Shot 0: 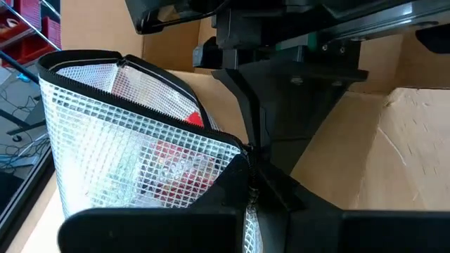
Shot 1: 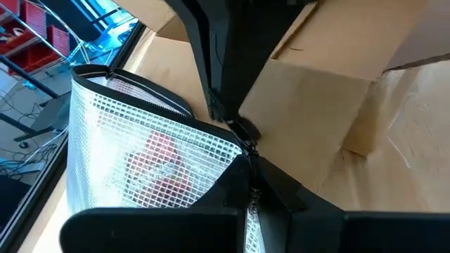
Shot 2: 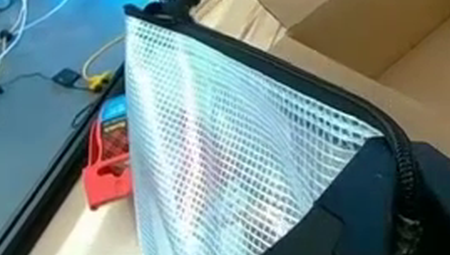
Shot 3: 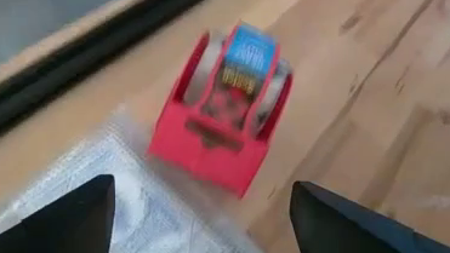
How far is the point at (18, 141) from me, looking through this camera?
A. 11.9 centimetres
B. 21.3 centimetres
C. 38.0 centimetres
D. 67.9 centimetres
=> B
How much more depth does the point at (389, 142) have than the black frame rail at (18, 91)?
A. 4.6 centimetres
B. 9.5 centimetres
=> B
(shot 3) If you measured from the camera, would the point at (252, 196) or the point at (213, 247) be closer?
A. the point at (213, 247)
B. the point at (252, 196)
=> A
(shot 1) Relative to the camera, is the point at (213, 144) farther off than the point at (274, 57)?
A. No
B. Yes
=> A
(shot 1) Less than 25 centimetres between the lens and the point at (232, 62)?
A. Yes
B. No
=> A
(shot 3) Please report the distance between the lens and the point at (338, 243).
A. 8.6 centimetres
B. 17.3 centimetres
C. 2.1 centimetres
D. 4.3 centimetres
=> A
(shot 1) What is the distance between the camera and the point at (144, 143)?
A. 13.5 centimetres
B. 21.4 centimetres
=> A
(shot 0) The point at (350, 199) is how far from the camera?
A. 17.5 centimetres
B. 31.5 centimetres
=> A
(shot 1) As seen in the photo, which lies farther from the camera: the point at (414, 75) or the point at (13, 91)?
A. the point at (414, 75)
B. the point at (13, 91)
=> B
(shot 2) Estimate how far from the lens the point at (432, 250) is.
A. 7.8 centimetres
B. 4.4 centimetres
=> A
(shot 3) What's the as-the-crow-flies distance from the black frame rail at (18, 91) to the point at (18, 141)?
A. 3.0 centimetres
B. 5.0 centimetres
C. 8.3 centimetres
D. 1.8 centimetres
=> A
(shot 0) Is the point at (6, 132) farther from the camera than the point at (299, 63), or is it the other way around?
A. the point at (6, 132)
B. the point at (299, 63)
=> A
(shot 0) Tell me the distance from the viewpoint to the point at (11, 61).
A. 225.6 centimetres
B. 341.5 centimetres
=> A
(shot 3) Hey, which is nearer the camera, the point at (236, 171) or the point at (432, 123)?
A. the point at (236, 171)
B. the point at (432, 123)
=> A
